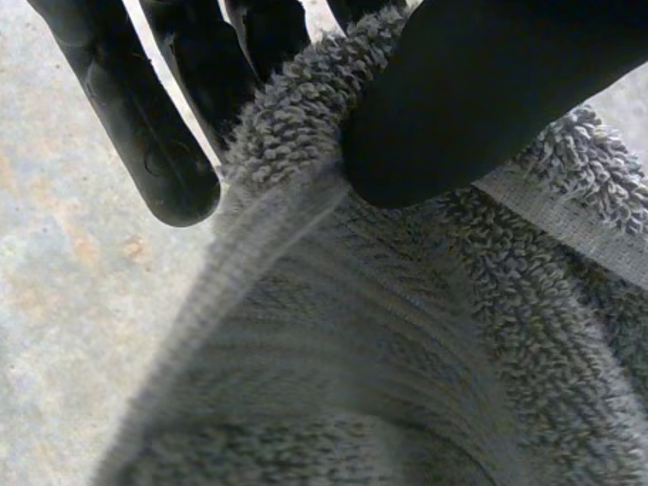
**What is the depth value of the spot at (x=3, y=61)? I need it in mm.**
It's about 720 millimetres away.

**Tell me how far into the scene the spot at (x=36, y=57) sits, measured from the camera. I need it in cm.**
That's 72.8 centimetres.

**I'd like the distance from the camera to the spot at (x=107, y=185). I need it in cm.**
74.7 centimetres or so.

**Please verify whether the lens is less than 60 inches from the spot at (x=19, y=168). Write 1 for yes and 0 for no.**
1

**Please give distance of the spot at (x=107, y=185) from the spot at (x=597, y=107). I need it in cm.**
It's about 77.8 centimetres.

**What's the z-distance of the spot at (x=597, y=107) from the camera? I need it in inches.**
Somewhere near 35.8 inches.

